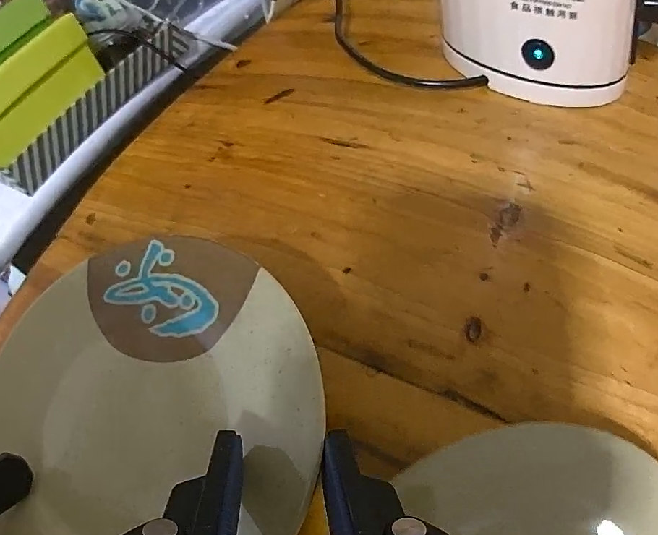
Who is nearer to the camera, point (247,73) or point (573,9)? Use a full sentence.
Measured from the camera, the closer of point (247,73) and point (573,9) is point (573,9).
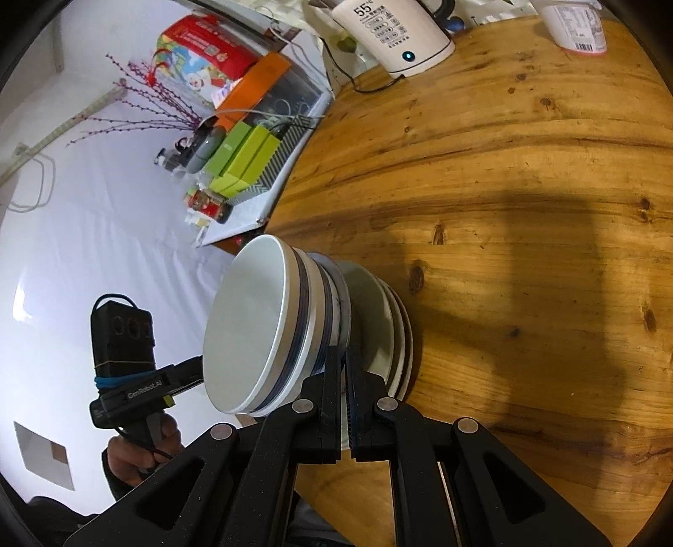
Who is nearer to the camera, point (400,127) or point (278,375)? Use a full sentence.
Measured from the camera, the closer of point (400,127) and point (278,375) is point (278,375).
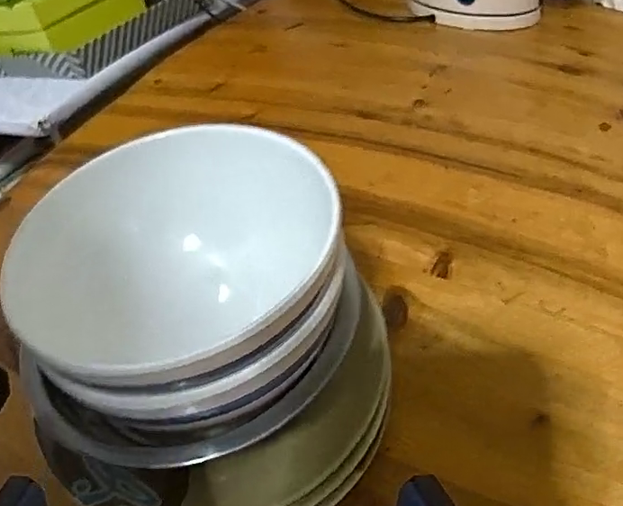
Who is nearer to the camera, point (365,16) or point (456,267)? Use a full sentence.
Measured from the camera, the closer of point (365,16) and point (456,267) is point (456,267).
